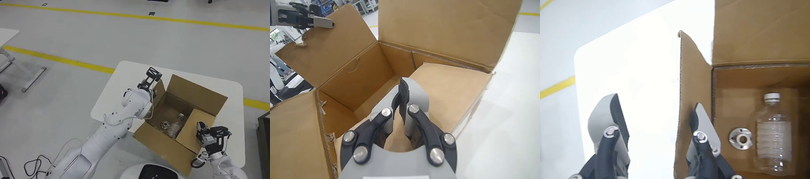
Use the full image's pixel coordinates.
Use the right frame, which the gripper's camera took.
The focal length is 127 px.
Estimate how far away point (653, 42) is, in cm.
42.8
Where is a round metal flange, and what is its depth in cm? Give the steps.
Position in the image: (740, 139)
Edges: (740, 127), (740, 149)
Apparent size = 149 - 127 = 22 px
Physical size ≈ 5.5 cm
Distance from the camera = focal length * physical size / apparent size = 127 * 5.5 / 22 = 31.8 cm
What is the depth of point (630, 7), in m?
1.203
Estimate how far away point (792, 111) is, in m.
0.272
